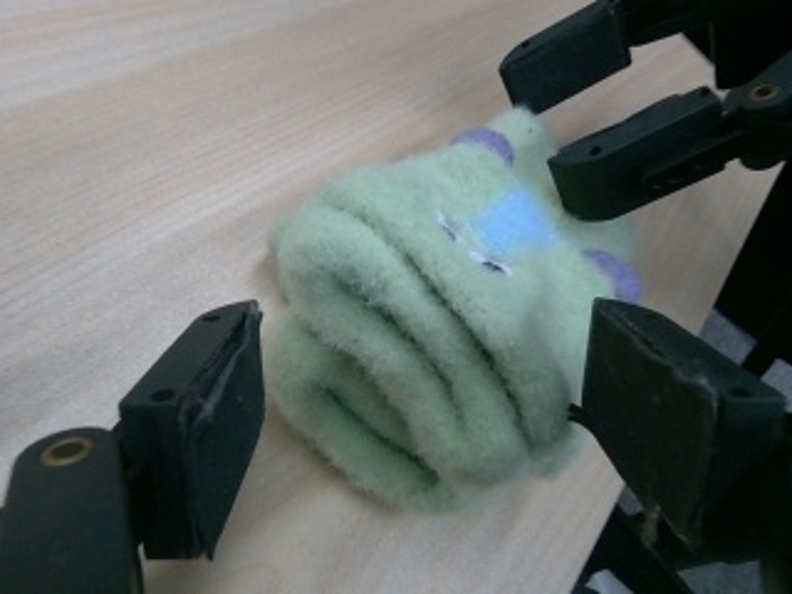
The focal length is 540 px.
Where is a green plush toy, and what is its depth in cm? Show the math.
Position in the image: (444, 273)
Edges: (393, 163), (511, 473)
Apparent size = √((511 − 393)² + (473 − 163)²) = 332 px
Physical size ≈ 7.2 cm
Depth = focal length × physical size ÷ apparent size = 540 × 7.2 ÷ 332 = 11.7 cm
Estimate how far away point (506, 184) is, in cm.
13.3
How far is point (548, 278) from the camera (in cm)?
12.5
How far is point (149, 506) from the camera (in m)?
0.067
